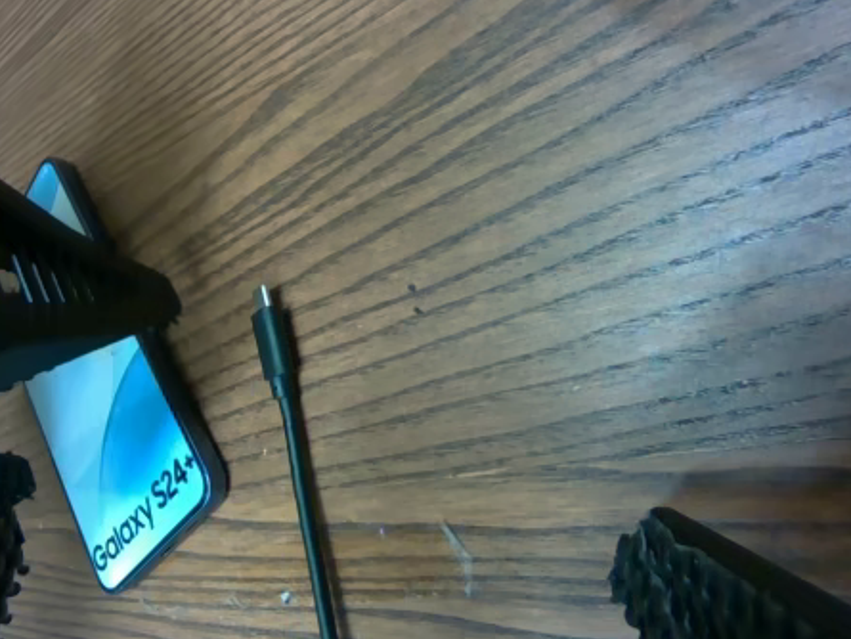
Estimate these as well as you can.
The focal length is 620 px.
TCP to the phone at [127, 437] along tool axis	10.2 cm
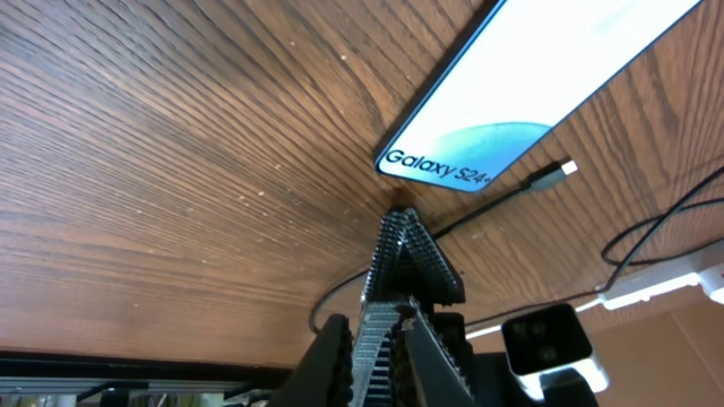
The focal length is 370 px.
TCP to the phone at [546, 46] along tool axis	8.2 cm
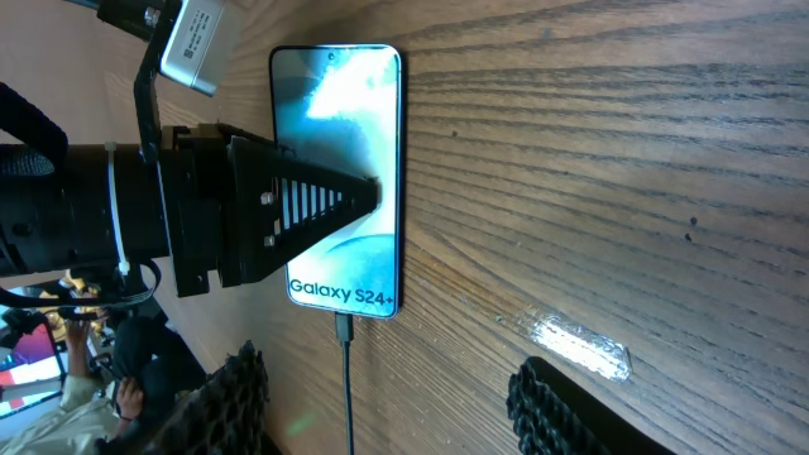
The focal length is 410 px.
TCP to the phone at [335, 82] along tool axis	16.6 cm
